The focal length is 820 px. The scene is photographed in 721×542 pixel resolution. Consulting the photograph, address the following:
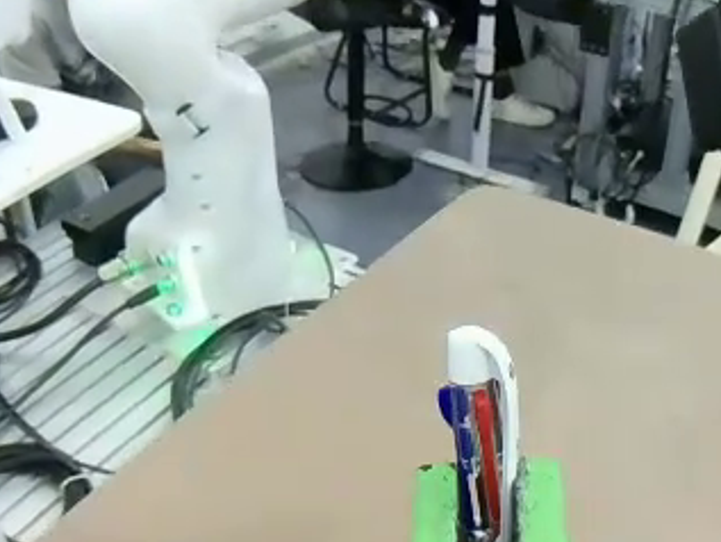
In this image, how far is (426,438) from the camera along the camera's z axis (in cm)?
50.0

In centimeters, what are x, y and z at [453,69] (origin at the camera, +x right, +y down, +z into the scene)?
(31.9, -72.1, 287.5)

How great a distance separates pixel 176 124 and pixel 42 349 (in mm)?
280

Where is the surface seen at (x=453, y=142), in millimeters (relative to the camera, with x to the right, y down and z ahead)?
(323, -457, 2884)

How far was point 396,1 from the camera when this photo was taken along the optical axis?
8.263ft

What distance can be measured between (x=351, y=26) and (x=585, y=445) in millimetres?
2161

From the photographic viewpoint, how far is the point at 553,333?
0.582 m

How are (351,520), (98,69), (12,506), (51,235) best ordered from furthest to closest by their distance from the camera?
(98,69) > (51,235) > (12,506) > (351,520)

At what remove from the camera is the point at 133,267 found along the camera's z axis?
32.60 inches

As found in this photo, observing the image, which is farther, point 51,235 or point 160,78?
point 51,235

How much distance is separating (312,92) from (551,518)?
3.309 meters

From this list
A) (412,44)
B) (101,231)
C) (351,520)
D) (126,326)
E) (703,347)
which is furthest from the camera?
(412,44)

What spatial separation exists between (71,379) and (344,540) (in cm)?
43.0

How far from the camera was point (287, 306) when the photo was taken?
806 millimetres

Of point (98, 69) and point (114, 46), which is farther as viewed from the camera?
point (98, 69)

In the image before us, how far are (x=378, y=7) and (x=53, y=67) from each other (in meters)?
1.182

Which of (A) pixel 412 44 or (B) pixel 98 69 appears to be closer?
(B) pixel 98 69

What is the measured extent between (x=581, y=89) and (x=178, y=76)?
80.91 inches

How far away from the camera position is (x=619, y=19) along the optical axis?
2198mm

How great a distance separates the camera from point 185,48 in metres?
0.659

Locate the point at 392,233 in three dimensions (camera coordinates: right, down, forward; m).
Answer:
(0.092, -0.111, 2.440)

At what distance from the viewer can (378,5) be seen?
2501mm

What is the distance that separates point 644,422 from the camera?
0.499 meters
